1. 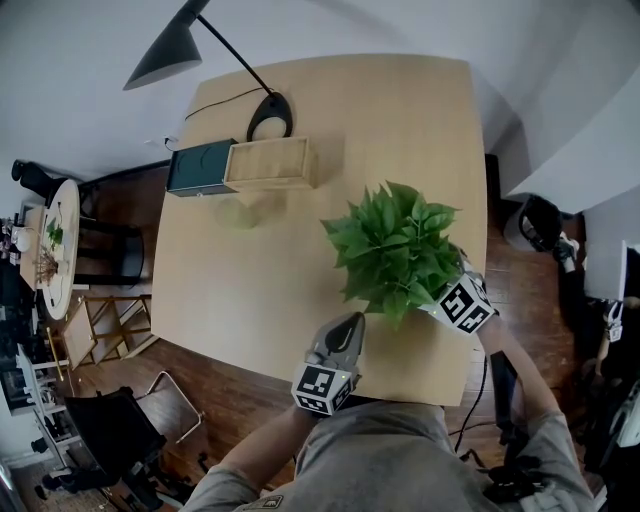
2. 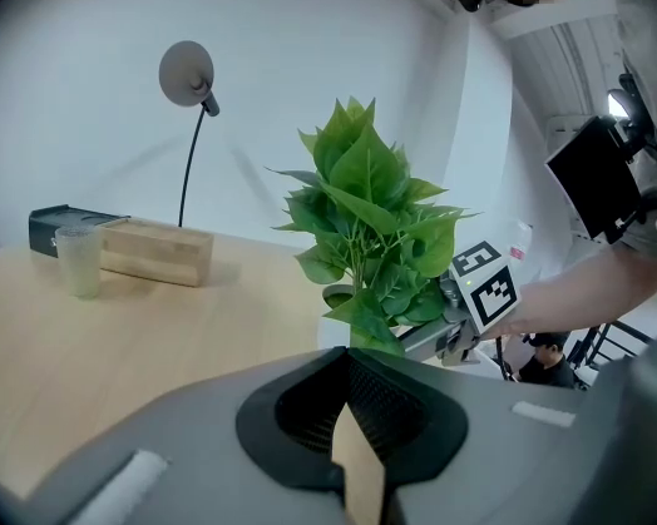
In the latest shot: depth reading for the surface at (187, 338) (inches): 8
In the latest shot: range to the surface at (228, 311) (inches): 12
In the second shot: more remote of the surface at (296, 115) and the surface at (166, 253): surface at (296, 115)
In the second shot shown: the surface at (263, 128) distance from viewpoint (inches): 25
